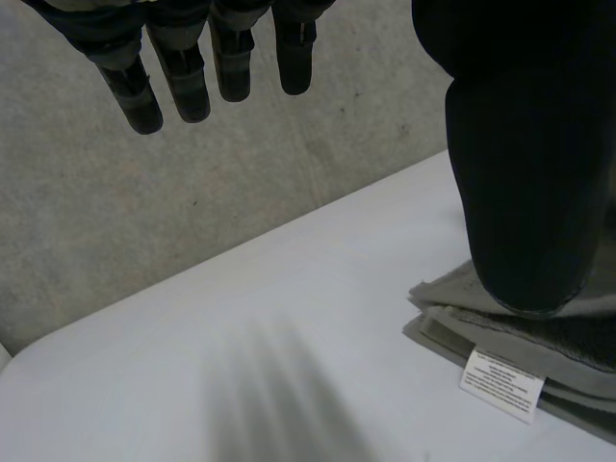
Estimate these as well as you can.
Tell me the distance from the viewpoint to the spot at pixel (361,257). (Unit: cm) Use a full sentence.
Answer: The spot at pixel (361,257) has a depth from the camera of 50.0 cm.
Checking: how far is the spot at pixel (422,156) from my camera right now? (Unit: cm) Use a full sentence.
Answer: The z-distance from the camera to the spot at pixel (422,156) is 77.5 cm.
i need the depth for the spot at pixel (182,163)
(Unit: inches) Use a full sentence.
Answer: The z-distance from the camera to the spot at pixel (182,163) is 24.5 in.
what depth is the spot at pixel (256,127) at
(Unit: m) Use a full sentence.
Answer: The spot at pixel (256,127) lies at roughly 0.650 m from the camera.
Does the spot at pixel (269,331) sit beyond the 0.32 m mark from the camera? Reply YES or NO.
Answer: YES.
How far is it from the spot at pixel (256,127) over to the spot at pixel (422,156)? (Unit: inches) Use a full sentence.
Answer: Going straight from the spot at pixel (256,127) to the spot at pixel (422,156) covers 13.6 in.
